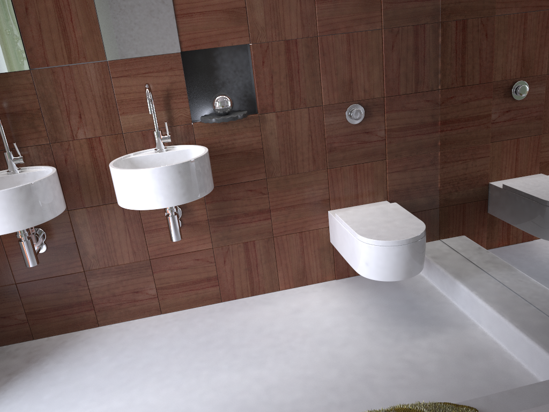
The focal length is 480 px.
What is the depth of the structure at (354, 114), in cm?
233.1
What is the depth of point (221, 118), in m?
2.22
